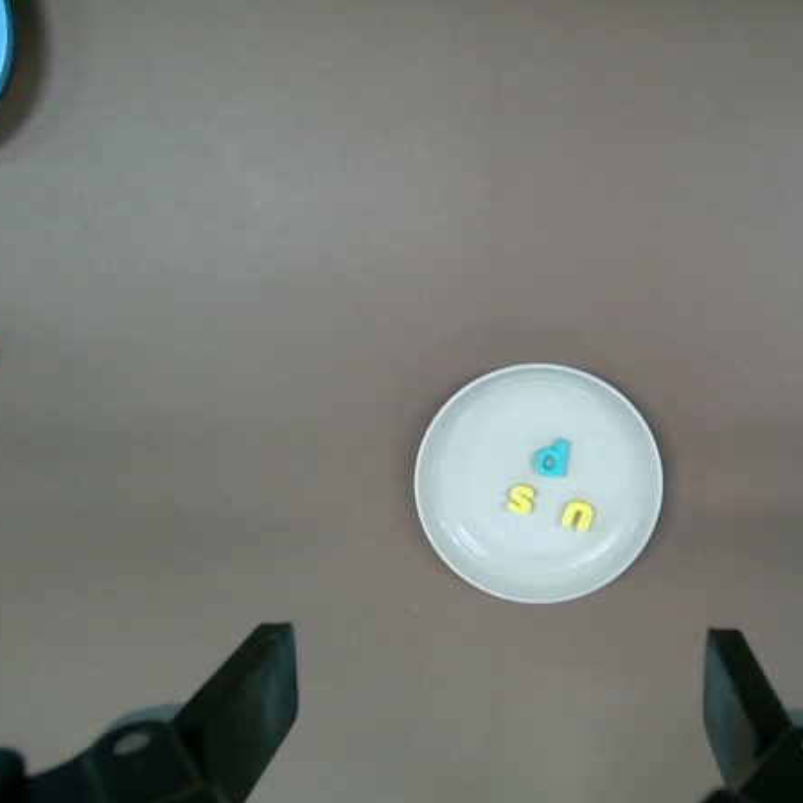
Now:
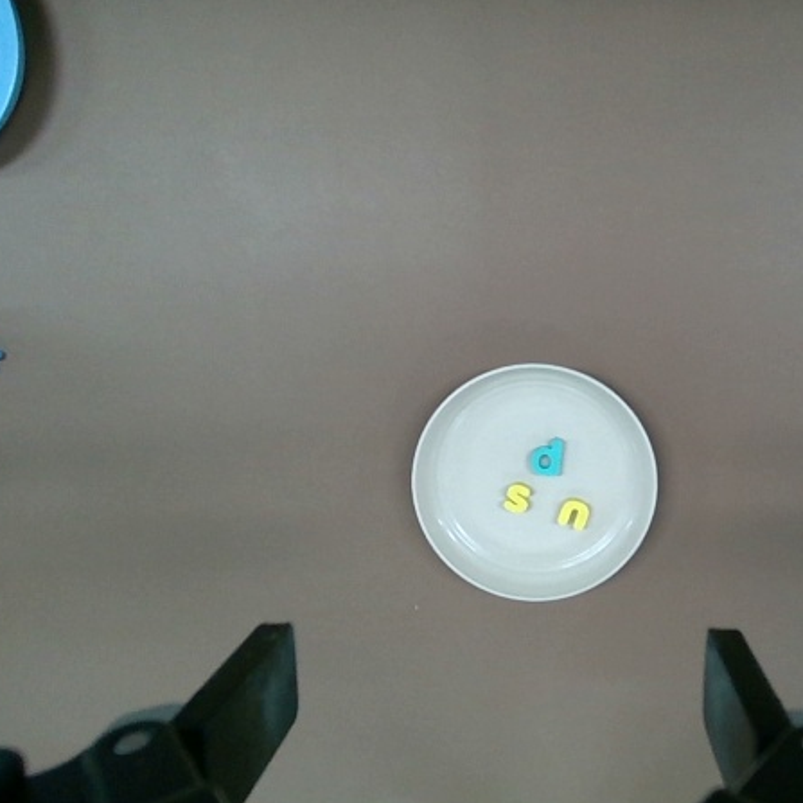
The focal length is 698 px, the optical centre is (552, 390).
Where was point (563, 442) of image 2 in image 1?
[567, 443]
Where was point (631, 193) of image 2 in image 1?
[640, 192]
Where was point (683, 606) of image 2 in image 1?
[685, 607]
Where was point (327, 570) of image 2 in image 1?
[326, 571]
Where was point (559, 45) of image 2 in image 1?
[569, 41]
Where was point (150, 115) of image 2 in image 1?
[146, 103]
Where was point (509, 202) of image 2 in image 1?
[516, 199]
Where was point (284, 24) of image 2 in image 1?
[287, 12]
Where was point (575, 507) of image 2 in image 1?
[579, 508]
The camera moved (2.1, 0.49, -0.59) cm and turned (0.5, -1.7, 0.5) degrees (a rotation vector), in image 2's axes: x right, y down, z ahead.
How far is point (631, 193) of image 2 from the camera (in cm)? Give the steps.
In image 1: (640, 192)
Lens distortion: small
Corrected for the turn = (640, 192) rotated by (-0.5, 1.7, -0.5) degrees = (659, 197)
Parallax in x = 659 - 631 = 28 px
Pixels from centre = 659 - 552 = 107 px
Depth = (focal length × move right - pixels from centre × move ahead) / parallax = (698 × 2.1 - 107 × (-0.59)) / 28 = (1465.8 - (-63.13)) / 28 = 1528.93 / 28 = 54.6 cm
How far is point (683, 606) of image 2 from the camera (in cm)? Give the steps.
In image 1: (685, 607)
Lens distortion: small
Corrected for the turn = (685, 607) rotated by (-0.5, 1.7, -0.5) degrees = (709, 614)
Parallax in x = 709 - 683 = 26 px
Pixels from centre = 709 - 552 = 157 px
Depth = (focal length × move right - pixels from centre × move ahead) / parallax = (698 × 2.1 - 157 × (-0.59)) / 26 = (1465.8 - (-92.63)) / 26 = 1558.43 / 26 = 59.9 cm
